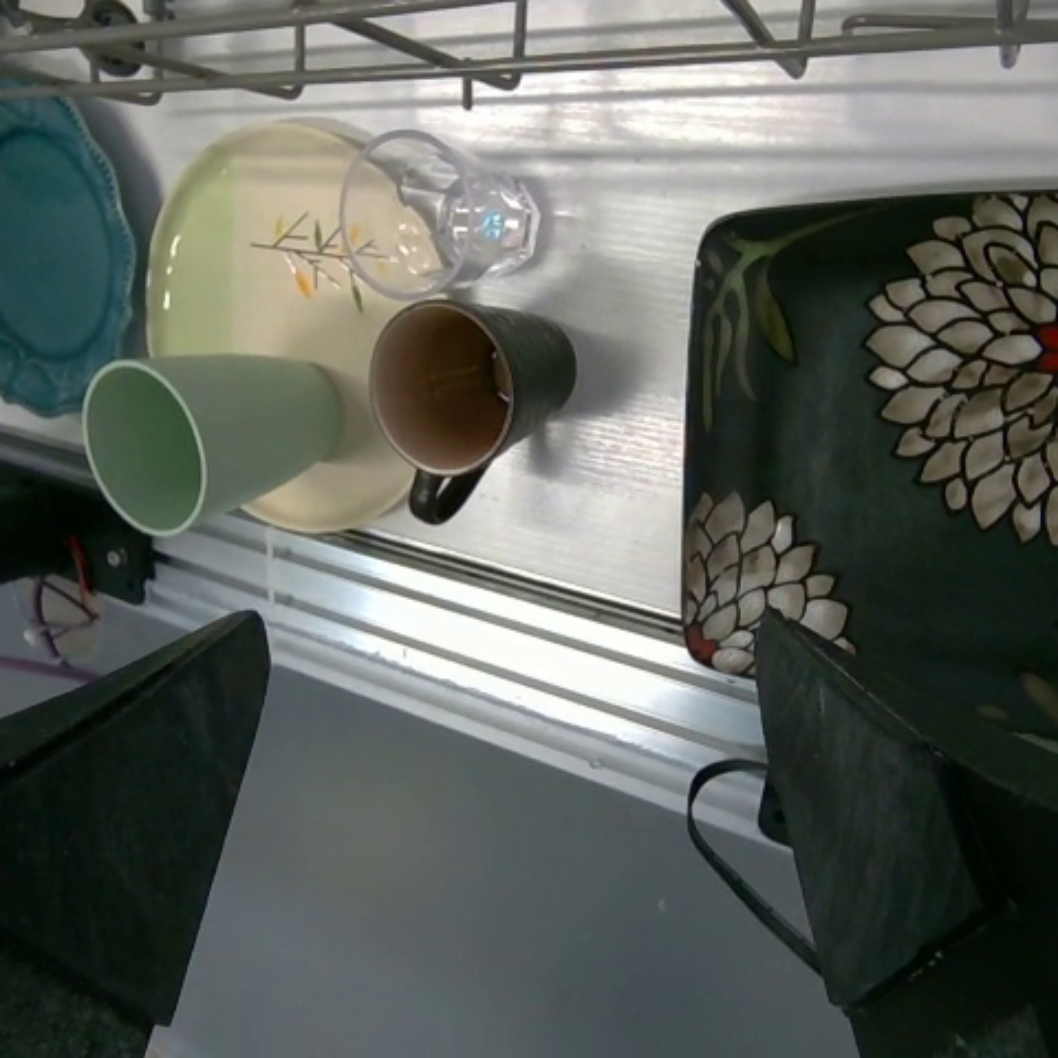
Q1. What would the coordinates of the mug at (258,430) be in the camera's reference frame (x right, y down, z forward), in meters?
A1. [-0.126, -0.042, 0.391]

